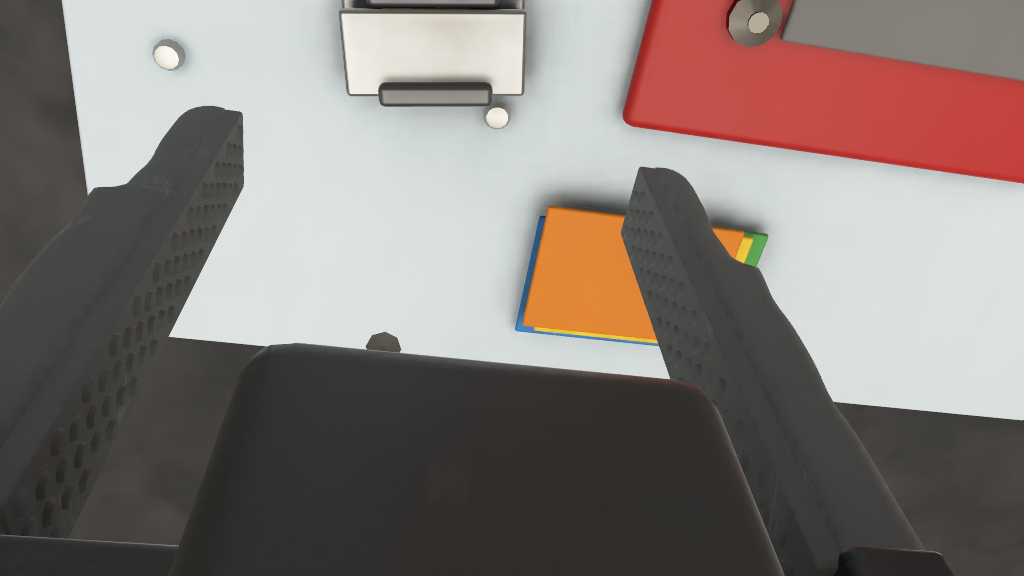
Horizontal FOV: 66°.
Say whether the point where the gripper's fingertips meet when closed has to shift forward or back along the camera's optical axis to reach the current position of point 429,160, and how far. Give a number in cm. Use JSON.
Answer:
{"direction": "forward", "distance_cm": 9.7}

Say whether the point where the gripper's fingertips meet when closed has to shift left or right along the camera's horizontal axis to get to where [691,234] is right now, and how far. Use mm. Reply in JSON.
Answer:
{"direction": "right", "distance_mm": 47}

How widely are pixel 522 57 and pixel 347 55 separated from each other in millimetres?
51

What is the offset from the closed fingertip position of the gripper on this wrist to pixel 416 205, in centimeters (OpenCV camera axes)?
(-1.8, -0.5, 10.6)

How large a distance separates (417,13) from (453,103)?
0.027 m

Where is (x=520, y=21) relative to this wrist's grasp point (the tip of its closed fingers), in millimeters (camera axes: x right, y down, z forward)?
(17, -53, 62)

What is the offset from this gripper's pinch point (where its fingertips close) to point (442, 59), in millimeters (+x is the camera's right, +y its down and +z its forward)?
(-6, -44, 67)

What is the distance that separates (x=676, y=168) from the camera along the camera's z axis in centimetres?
27.0

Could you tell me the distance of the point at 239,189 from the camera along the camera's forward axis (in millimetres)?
161

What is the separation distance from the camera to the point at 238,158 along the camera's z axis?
156 millimetres

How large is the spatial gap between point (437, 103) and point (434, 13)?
0.025m

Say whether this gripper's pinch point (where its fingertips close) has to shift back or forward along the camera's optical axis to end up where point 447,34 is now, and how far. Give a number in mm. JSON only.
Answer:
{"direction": "forward", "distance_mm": 63}

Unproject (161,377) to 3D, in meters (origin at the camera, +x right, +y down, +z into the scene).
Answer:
(-0.140, 0.036, 0.316)

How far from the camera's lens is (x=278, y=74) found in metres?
0.244

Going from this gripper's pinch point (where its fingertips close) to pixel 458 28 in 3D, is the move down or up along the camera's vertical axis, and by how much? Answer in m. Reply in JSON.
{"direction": "up", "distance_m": 0.051}

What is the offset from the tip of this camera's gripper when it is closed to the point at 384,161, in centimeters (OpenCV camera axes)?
(-2.8, -1.8, 9.6)

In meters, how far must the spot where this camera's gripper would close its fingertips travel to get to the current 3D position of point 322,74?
0.100

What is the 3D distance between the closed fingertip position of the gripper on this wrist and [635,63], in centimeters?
10.5

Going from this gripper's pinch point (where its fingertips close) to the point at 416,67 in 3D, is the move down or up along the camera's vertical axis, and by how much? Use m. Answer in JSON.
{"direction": "up", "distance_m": 0.042}

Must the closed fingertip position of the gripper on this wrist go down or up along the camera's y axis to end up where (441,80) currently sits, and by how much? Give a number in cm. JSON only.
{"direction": "up", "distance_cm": 3.9}
